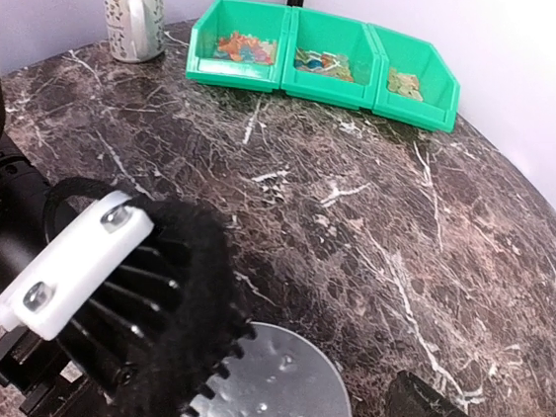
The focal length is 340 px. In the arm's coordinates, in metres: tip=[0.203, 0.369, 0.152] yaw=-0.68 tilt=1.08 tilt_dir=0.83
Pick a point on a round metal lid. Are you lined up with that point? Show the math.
Round metal lid: at (281, 408)
Where the gripper would land, going straight down: (239, 404)
Error right in the image ≈ 0.016 m
Error up in the image ≈ -0.002 m
Image right, in the arm's axes = (cos(yaw), sin(yaw)) = (cos(-0.68), sin(-0.68)) = (0.778, -0.629)
Image up, in the arm's axes = (-sin(yaw), cos(yaw)) = (0.629, 0.778)
Move = error right * image right + error up * image up = 0.016 * (0.778, -0.629) + (-0.002) * (0.629, 0.778) = (0.011, -0.012) m
Target = tip + move = (0.203, 0.369) + (0.011, -0.012) = (0.214, 0.357) m
Distance to move = sqrt(0.011^2 + (-0.012)^2) = 0.016 m
Lined up (within 0.02 m)? 0.016 < 0.02, so yes
